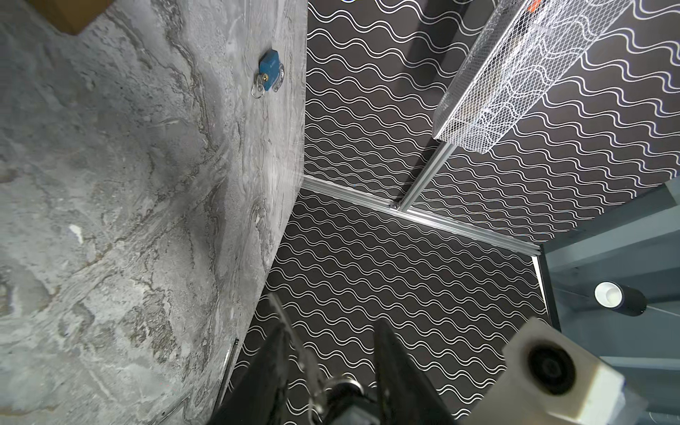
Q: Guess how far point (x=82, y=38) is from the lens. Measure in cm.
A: I'd say 11.8 centimeters.
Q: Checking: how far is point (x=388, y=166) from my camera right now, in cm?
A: About 77.8 centimeters from the camera.
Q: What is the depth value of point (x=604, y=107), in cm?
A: Roughly 49.4 centimeters.
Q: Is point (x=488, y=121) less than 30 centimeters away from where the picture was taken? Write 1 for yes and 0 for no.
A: 0
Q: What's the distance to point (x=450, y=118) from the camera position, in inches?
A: About 17.2 inches from the camera.
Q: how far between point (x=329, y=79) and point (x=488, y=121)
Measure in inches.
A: I get 14.2 inches.
